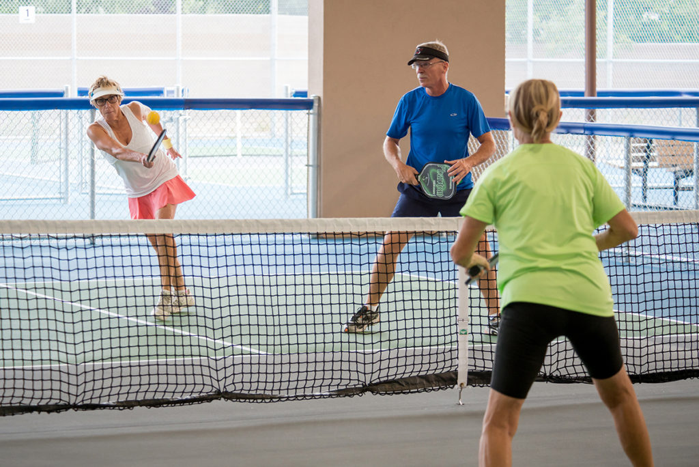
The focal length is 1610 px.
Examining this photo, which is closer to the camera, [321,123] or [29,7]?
[321,123]

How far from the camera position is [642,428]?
4884mm

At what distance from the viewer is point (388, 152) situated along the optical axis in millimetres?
9349

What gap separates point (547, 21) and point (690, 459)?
28.5 m

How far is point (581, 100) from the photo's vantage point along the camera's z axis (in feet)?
52.6

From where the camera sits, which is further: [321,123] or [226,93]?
[226,93]

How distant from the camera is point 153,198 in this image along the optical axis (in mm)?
10287

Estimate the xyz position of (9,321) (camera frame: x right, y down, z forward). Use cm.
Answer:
(-205, 53, 973)

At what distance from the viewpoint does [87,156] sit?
1730 cm

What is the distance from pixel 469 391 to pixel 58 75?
2605 cm

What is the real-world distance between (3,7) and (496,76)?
1753 cm

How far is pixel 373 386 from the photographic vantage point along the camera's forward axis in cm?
721

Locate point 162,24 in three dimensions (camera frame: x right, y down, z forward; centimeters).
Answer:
(-388, -433, 3338)

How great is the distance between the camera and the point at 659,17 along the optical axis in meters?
33.7

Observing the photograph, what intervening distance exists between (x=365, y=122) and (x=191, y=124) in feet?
71.6

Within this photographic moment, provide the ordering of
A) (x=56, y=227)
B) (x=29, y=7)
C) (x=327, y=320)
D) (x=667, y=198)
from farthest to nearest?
(x=29, y=7) → (x=667, y=198) → (x=327, y=320) → (x=56, y=227)

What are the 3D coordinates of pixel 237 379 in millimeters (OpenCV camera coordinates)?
(-538, 702, 7732)

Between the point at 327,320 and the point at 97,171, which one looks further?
the point at 97,171

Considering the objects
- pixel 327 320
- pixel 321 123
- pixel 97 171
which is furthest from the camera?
pixel 97 171

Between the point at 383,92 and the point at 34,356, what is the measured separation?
7.54 metres

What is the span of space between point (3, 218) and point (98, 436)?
11.4 metres

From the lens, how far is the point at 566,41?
34.7 metres

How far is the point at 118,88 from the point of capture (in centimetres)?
979
